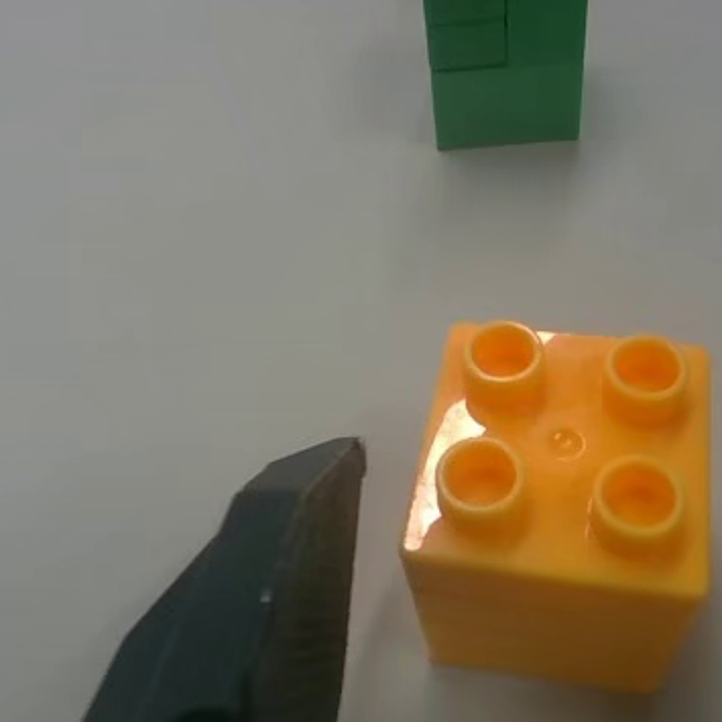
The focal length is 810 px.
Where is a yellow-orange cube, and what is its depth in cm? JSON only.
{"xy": [566, 503], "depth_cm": 8.7}
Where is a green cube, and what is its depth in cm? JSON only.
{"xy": [493, 29], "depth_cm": 15.0}
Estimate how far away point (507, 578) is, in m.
0.085
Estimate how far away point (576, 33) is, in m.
0.151
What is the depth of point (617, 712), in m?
0.101
